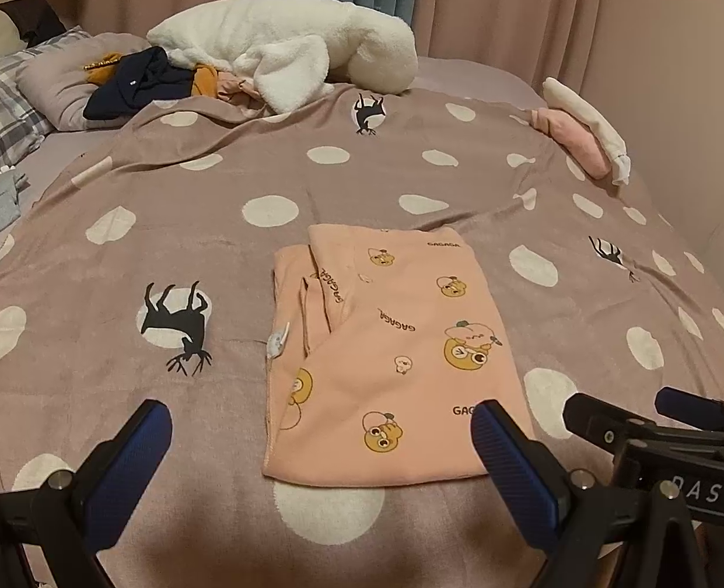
Input: Where along the depth axis is the spot at x=190, y=450, counting from the camera? Roughly is fine.
Output: The distance between the lens and the spot at x=190, y=450 is 19 cm.
Input: Is the spot at x=27, y=384 less than 10 cm from the camera? Yes or no?
Output: No.
Input: What's the length of the vector from the spot at x=353, y=166 to the spot at x=27, y=384? Roughly is fine.
Output: The direct distance between the spot at x=353, y=166 and the spot at x=27, y=384 works out to 49 cm.
Input: Where along the depth axis is the spot at x=83, y=79, counting from the camera? Roughly is fine.
Output: The spot at x=83, y=79 has a depth from the camera of 55 cm.
Input: Report the depth value at the spot at x=353, y=166. Roughly is fine.
Output: The image puts the spot at x=353, y=166 at a depth of 51 cm.
Input: whats closer to the camera the spot at x=420, y=524 or the spot at x=524, y=93
Output: Looking at the spot at x=420, y=524 and the spot at x=524, y=93, what sits nearer the lens is the spot at x=420, y=524.
Input: Determine the distance from the spot at x=524, y=93 to the spot at x=83, y=79. Roughly is fine.
Output: The actual distance between the spot at x=524, y=93 and the spot at x=83, y=79 is close to 137 cm.
